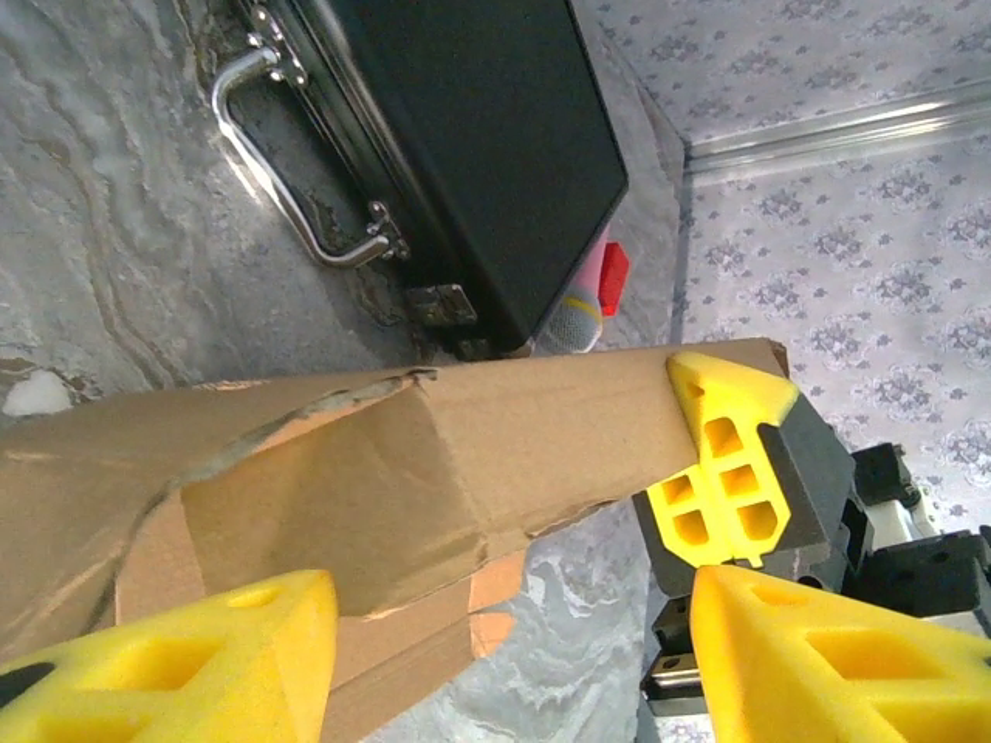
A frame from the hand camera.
Between the black case at pixel (459, 109) and the paper box at pixel (408, 480), the one closer to the gripper's fingertips is the paper box.
From the camera's view, the handle is located, with respect to the hand, on the left.
In image terms, the vertical direction the handle must move to reach the paper box at pixel (408, 480) is down.
The depth of the paper box at pixel (408, 480) relative to the handle, from the camera's perspective: closer.
